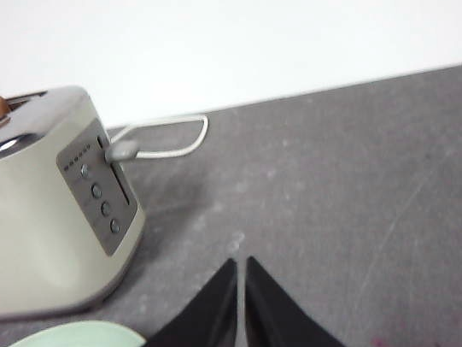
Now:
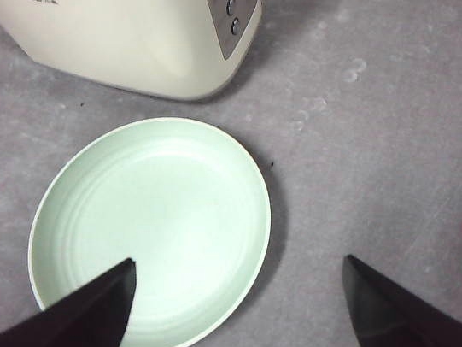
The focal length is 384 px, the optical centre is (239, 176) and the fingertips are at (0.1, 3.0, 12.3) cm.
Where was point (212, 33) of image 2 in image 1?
[88, 232]
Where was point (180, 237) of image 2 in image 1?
out of view
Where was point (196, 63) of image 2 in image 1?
[80, 267]
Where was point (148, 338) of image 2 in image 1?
out of view
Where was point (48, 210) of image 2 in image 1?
out of view
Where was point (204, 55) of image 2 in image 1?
[85, 256]
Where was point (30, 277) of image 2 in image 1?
out of view
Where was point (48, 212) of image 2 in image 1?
out of view
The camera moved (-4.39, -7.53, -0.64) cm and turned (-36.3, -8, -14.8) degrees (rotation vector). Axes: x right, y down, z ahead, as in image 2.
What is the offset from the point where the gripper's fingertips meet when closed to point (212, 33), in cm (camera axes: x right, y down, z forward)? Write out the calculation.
Same point in image 1: (88, 232)
Lens distortion: small
Corrected for the turn = (88, 232) rotated by (36.3, 8, 14.8) degrees = (155, -63)
Shift in y = -63 - 33 = -96 px
Pixels from centre = -63 - 176 = -239 px
Depth = (focal length × move down - pixels from centre × move ahead) / shift = (384 × (-7.53) - (-239) × (-0.64)) / (-96) = (-2891.52 - 152.96) / (-96) = -3044.48 / (-96) = 31.7 cm
Right of the camera = (x - centre x) × depth / focal length = (212 - 239) × 31.7 / 384 = -2.2 cm
Down from the camera = (y - centre y) × depth / focal length = (33 - 176) × 31.7 / 384 = -11.8 cm
From the fingertips = (right, down, depth) - fingertips = (-2.2, -11.8, 31.7) - (0.1, 3.0, 12.3) = (-2.3, -14.8, 19.4) cm
Would the fingertips close on that exact spot? no
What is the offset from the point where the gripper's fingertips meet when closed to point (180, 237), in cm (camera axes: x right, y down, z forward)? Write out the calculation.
Same point in image 1: out of view, so can't triangulate
Estimated depth ≈ 32.3 cm
Right of the camera = (x - centre x) × depth / focal length = (180 - 239) × 32.3 / 384 = -5.0 cm
Down from the camera = (y - centre y) × depth / focal length = (237 - 176) × 32.3 / 384 = 5.1 cm
From the fingertips = (right, down, depth) - fingertips = (-5.0, 5.1, 32.3) - (0.1, 3.0, 12.3) = (-5.1, 2.1, 20.0) cm
Would the fingertips close on that exact spot? no
